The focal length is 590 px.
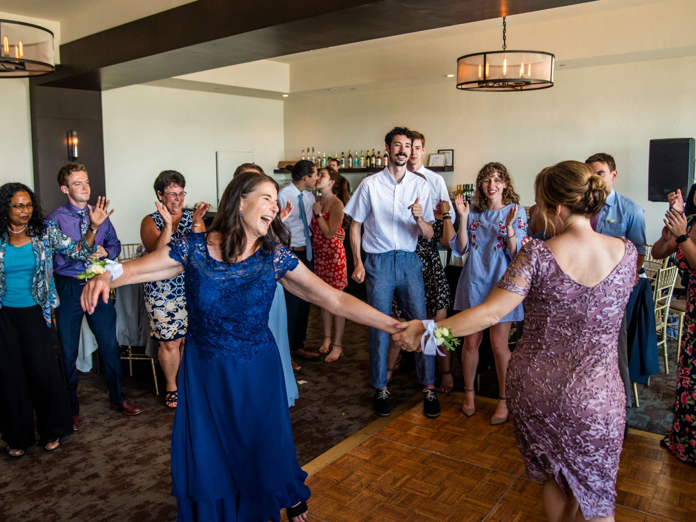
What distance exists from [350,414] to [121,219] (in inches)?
254

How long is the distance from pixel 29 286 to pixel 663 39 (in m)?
7.04

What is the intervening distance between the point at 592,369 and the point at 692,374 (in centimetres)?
171

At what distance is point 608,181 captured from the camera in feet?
11.7

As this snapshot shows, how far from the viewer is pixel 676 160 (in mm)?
7267

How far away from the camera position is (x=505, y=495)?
303cm

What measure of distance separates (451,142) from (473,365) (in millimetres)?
6188

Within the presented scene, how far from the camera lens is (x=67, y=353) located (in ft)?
13.2

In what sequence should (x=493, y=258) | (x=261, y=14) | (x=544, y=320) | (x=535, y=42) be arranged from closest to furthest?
(x=544, y=320)
(x=493, y=258)
(x=261, y=14)
(x=535, y=42)

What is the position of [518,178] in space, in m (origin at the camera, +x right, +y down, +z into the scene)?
(2.59, -1.25, 9.00)

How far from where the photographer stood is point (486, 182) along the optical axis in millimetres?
3862

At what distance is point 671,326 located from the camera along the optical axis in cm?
609

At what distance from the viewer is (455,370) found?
5.21m

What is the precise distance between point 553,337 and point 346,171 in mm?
8949

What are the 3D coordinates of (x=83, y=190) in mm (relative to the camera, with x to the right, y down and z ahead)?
(-1816, -481, 4097)

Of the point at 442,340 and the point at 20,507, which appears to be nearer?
the point at 442,340

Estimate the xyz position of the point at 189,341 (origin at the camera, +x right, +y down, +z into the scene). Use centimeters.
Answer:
(-64, 32, 240)

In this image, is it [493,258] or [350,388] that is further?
[350,388]

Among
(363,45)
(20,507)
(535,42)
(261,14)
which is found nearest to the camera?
(20,507)

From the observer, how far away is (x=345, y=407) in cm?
443

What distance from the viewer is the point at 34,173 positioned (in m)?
7.98

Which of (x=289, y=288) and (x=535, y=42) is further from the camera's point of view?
(x=535, y=42)

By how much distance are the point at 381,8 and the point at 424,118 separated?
5.88 meters
